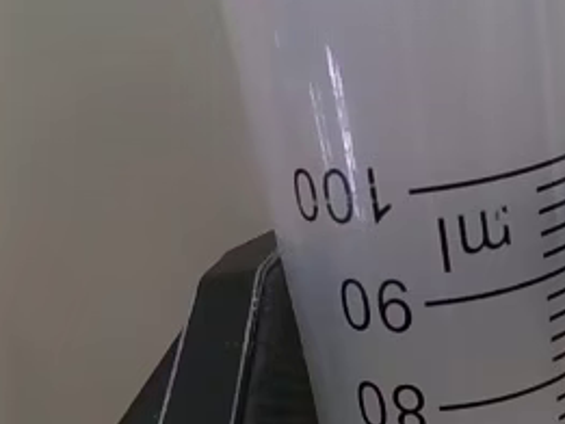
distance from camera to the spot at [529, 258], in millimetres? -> ~74 millimetres
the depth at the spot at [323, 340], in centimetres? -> ~8.0 centimetres
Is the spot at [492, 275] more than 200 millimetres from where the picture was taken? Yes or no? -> no
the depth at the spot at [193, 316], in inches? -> ~3.0 inches
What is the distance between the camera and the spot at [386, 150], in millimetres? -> ~72 millimetres
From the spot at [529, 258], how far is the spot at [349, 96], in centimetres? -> ~2.1 centimetres
